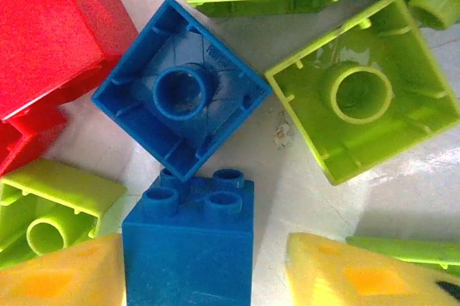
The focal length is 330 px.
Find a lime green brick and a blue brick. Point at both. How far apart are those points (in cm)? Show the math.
Lime green brick: at (44, 221), depth ~ 9.4 cm
Blue brick: at (187, 232), depth ~ 7.5 cm
Offset across the image ~ 4.2 cm
Depth offset = 9.4 - 7.5 = 1.9 cm
Straight-line distance = sqrt(offset across the image**2 + depth offset**2) = sqrt(4.2**2 + 1.9**2) = 4.6 cm
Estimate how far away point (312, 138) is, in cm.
8.2
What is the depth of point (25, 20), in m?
0.070
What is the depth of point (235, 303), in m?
0.078
